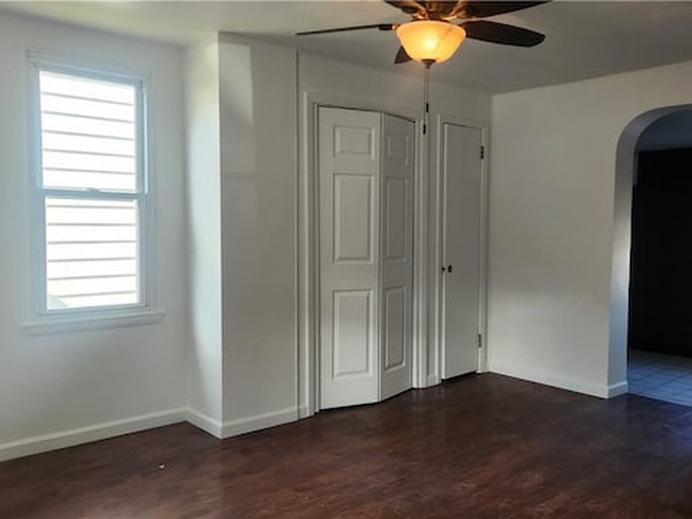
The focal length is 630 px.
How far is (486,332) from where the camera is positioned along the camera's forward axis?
5.34 meters

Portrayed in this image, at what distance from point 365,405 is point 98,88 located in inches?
103

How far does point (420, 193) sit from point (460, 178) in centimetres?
48

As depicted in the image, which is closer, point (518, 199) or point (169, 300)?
point (169, 300)

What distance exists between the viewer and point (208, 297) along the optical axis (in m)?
3.82

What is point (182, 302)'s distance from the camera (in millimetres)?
4030

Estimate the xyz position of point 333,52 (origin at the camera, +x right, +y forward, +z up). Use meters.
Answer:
(-0.08, 3.97, 1.30)

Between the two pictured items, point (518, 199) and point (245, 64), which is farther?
point (518, 199)

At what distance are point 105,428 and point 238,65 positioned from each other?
7.46 feet

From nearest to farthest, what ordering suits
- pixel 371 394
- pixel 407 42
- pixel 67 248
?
1. pixel 407 42
2. pixel 67 248
3. pixel 371 394

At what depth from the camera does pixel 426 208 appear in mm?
4785

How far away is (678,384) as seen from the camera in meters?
5.03

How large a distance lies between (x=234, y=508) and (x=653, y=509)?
190 centimetres

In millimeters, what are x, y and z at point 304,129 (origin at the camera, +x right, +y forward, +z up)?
(-259, 4004, 827)

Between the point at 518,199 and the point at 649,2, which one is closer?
the point at 649,2

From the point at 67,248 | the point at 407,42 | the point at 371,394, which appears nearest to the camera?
the point at 407,42

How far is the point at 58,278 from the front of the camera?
11.6 ft

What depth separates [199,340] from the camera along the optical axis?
12.9ft

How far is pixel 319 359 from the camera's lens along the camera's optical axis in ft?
13.8

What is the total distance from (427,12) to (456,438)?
2411mm

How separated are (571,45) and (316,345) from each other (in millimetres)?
2424

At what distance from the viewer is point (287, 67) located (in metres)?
3.90

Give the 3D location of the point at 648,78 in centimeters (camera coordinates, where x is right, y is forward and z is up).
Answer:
(206, 427, 124)
